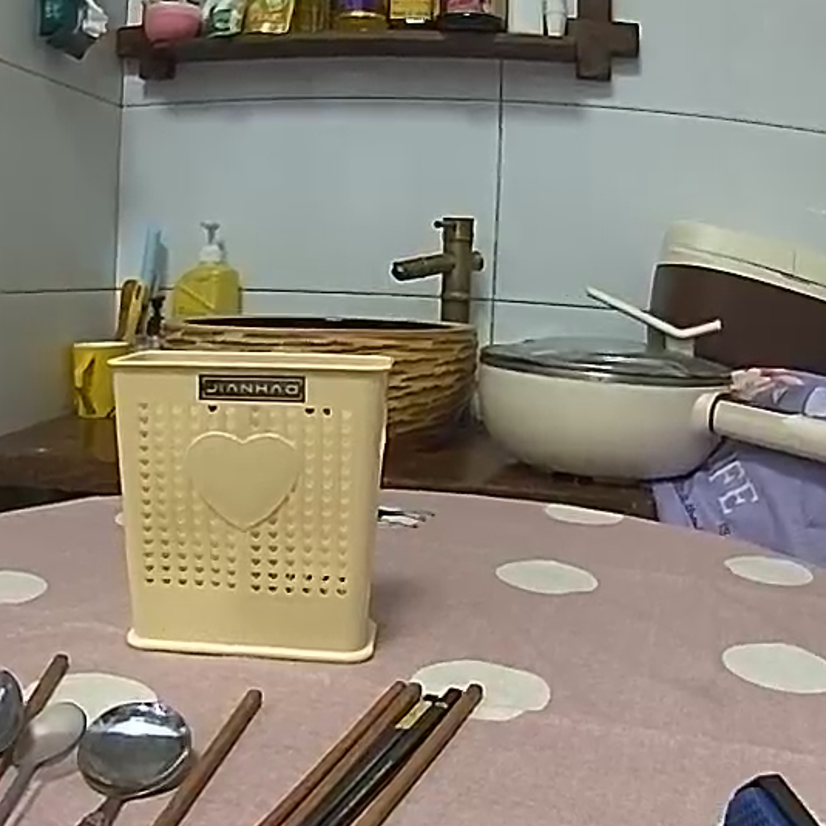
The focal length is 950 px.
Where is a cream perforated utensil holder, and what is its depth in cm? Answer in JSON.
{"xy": [247, 451], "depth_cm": 46.7}
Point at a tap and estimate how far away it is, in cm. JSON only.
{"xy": [453, 263], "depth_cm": 124.7}
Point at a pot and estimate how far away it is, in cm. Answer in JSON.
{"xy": [598, 409], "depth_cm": 90.8}
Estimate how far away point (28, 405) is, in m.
1.225
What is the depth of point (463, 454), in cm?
108.6
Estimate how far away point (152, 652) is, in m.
0.497
